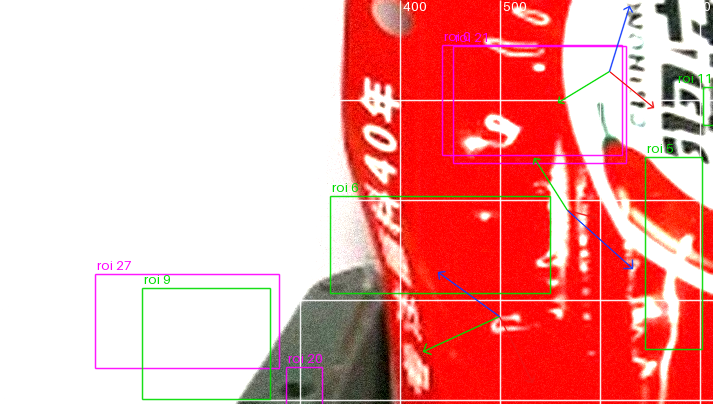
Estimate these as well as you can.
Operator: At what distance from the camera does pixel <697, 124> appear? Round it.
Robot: Approximately 14 cm.
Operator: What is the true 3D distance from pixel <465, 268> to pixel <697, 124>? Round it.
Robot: It's about 6 cm.
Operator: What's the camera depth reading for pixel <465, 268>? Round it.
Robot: Its depth is about 12 cm.
